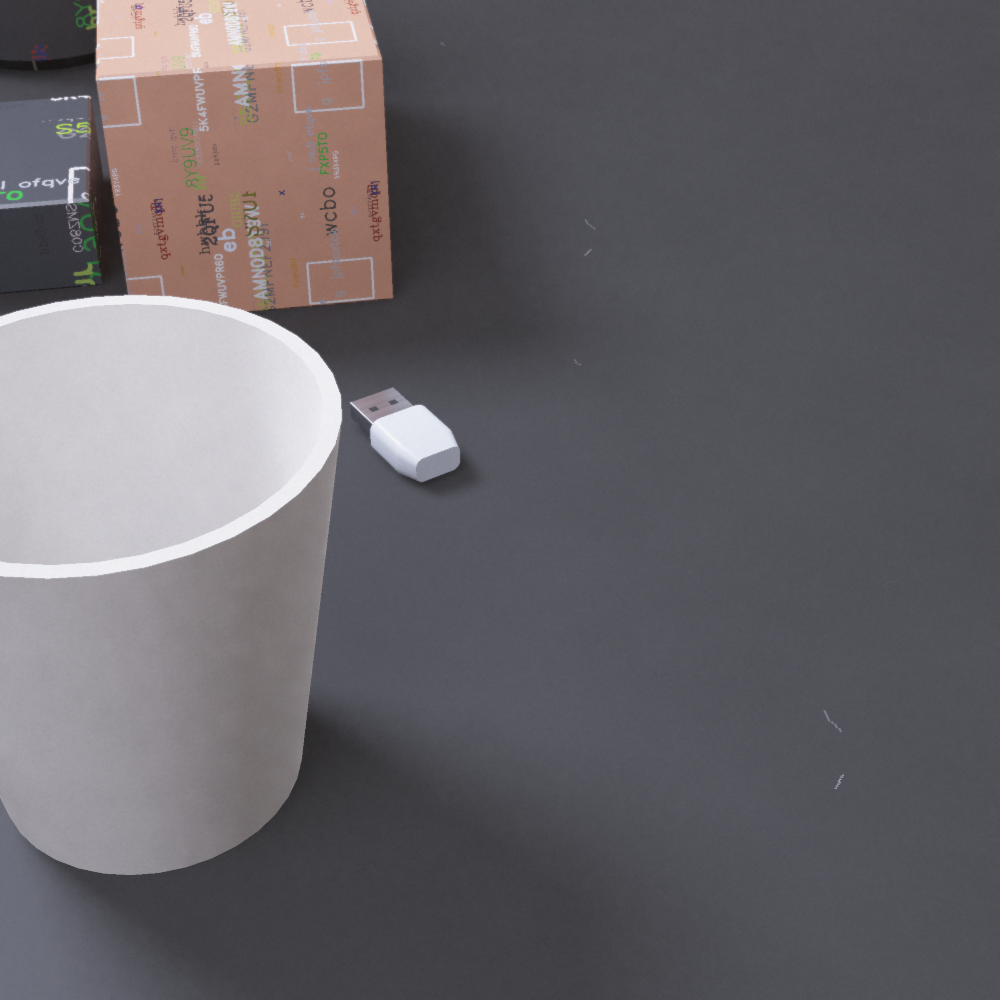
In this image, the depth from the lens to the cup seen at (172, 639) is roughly 27.1 cm.
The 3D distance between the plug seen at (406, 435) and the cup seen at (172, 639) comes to 14.1 cm.
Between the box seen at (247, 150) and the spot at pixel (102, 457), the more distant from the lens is the box seen at (247, 150).
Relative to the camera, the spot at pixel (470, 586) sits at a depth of 37.5 cm.
